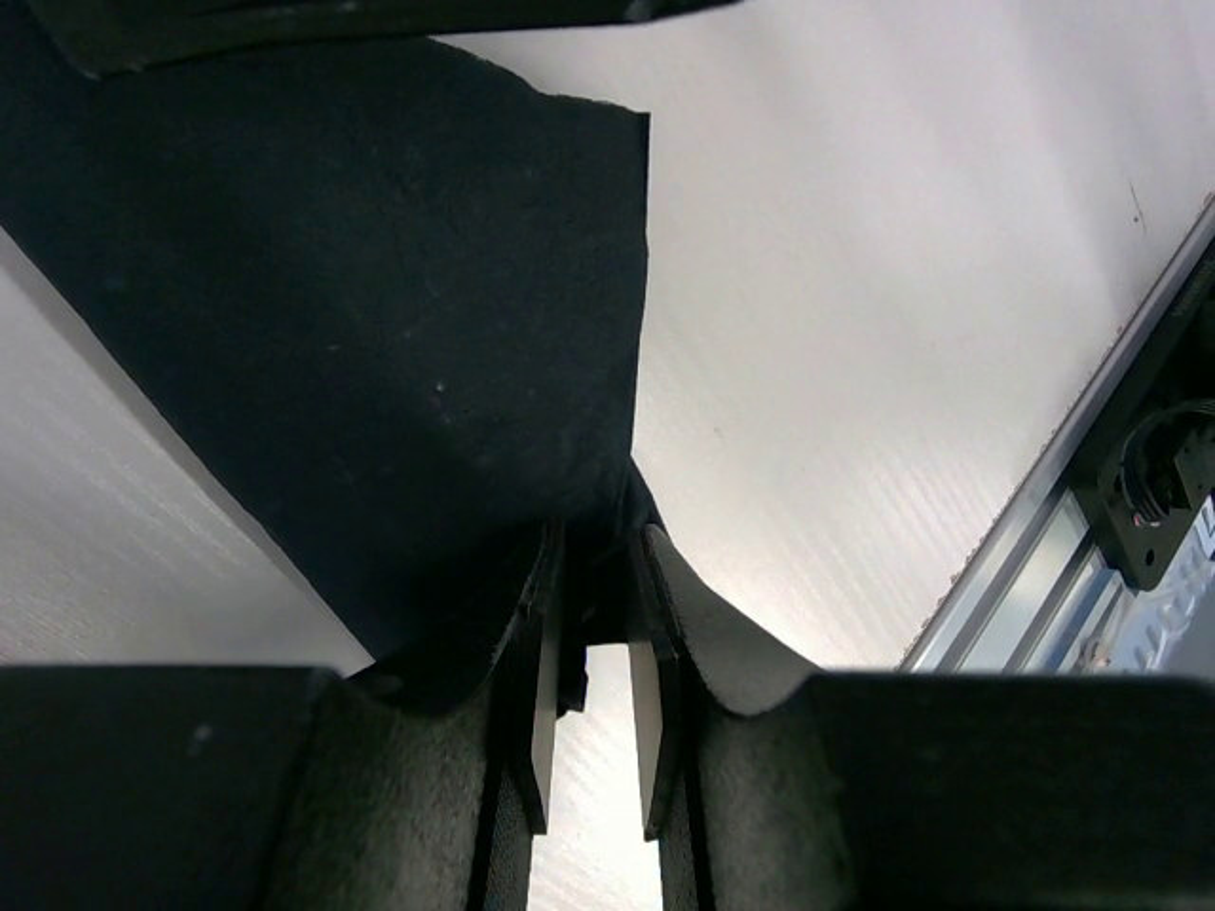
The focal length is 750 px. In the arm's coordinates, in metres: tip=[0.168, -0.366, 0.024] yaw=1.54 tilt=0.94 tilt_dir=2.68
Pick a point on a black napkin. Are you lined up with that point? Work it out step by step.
Black napkin: pixel (380, 323)
Going straight down, the gripper lands at: (590, 550)
Gap right in the picture ~ -0.041 m
Gap up in the picture ~ 0.043 m
Picture right, in the arm's axes = (cos(yaw), sin(yaw)) = (cos(1.54), sin(1.54)) = (0.031, 1.000)
Picture up, in the arm's axes = (-sin(yaw), cos(yaw)) = (-1.000, 0.031)
Move = gap right * picture right + gap up * picture up = -0.041 * (0.031, 1.000) + 0.043 * (-1.000, 0.031) = (-0.044, -0.040) m
Target = tip + move = (0.168, -0.366) + (-0.044, -0.040) = (0.124, -0.406) m
Distance to move = sqrt((-0.044)**2 + (-0.040)**2) = 0.059 m
Lined up (within 0.02 m)? 0.059 >= 0.02, so no
